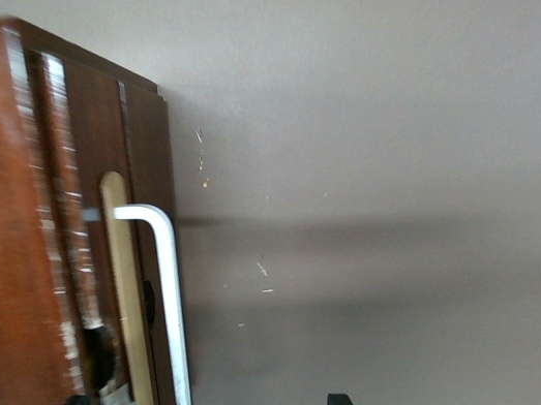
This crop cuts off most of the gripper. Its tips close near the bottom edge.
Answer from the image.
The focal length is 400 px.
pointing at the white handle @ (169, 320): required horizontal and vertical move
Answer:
31mm left and 12mm up
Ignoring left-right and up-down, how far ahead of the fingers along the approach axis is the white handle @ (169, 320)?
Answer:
~89mm
